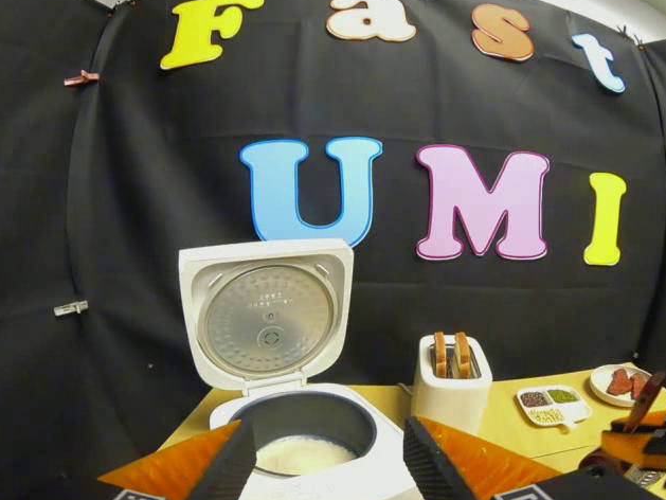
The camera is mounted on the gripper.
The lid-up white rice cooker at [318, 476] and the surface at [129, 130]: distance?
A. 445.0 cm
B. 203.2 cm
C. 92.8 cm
C.
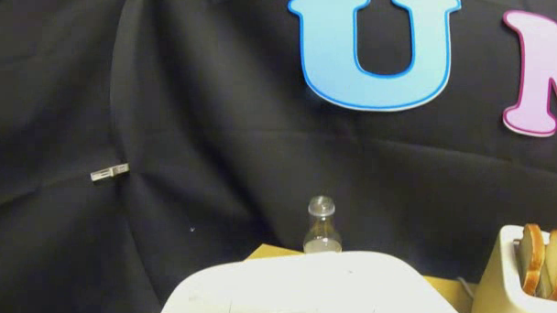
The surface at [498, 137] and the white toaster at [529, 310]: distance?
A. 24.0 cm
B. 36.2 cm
B.
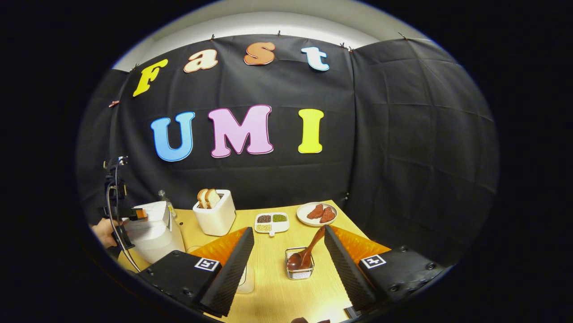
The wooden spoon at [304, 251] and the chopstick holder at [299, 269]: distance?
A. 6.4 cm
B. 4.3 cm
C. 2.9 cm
A.
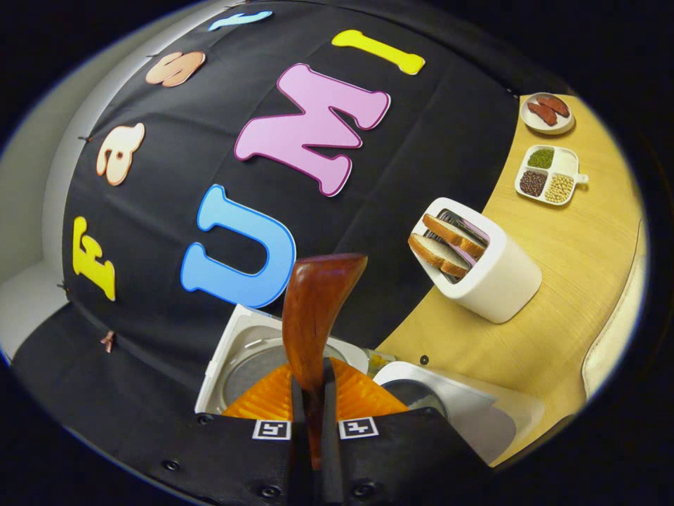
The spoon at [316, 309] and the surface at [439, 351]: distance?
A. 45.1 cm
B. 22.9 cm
A.
